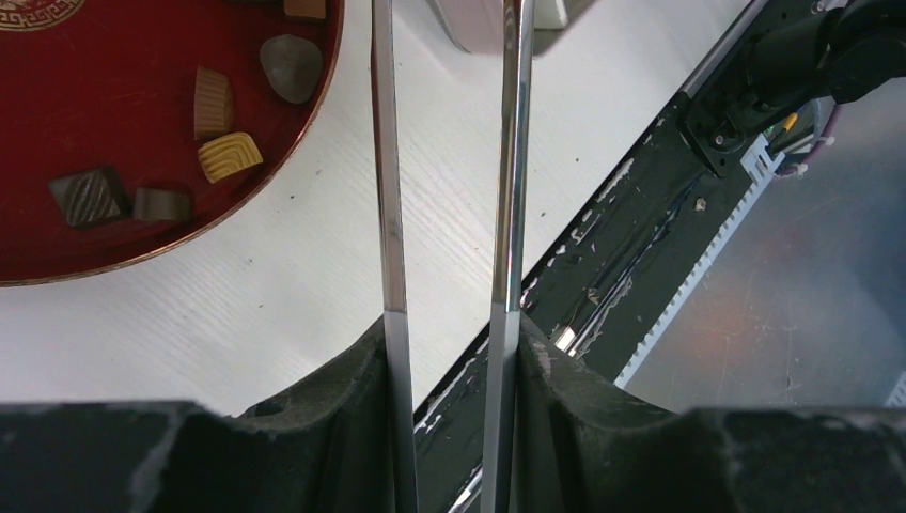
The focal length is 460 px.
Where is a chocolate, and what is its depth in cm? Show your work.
Pixel: (89, 192)
Opposite edges: (83, 173), (97, 226)
Apparent size = √((97 - 83)² + (226 - 173)²) = 55 px
Physical size ≈ 2.5 cm
Depth = focal length · physical size / apparent size = 460 · 2.5 / 55 = 20.9 cm
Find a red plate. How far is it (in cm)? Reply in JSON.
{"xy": [102, 58], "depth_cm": 22.6}
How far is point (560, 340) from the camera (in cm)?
35.0
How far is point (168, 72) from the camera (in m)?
0.236
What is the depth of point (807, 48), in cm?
33.4
